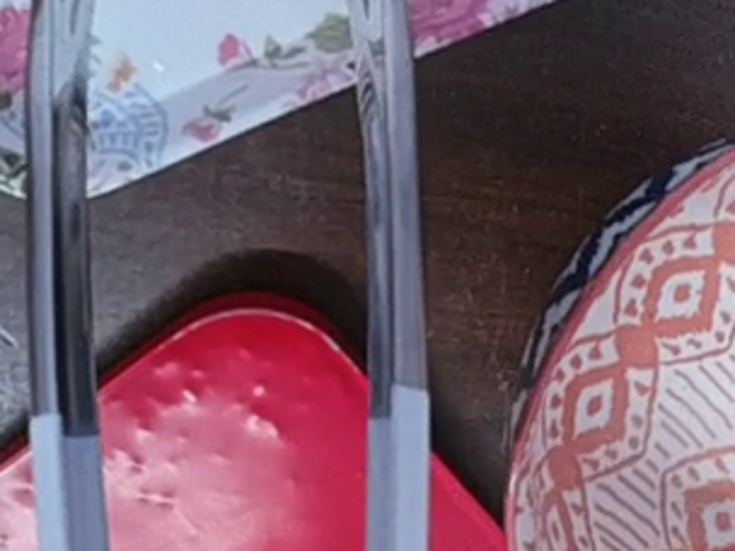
What's the length of the vector from the surface at x=542, y=470 to the surface at x=716, y=378? A rough figure will do. Tell me briefly.
=> Straight line: 5 centimeters.
Work out how far the surface at x=542, y=470 is from the camera's viewpoint. A rough figure will do. Tell me briefly.
=> The depth is 16 centimeters.
How far is the surface at x=354, y=445 from the surface at x=395, y=412? A rough figure will do. Tell me briefly.
=> Roughly 11 centimeters in a straight line.
Which is closer to where the photo was taken from, the surface at x=354, y=445 or the surface at x=211, y=68? Tell me briefly.
=> The surface at x=211, y=68, it seems.
Tell me: the surface at x=267, y=76 or the surface at x=716, y=378, which is nearer the camera? Tell me briefly.
=> The surface at x=267, y=76, by the look of it.
Which of the surface at x=293, y=90 or the surface at x=395, y=412 is the shorter distance from the camera? Tell me briefly.
=> Looks like the surface at x=395, y=412.
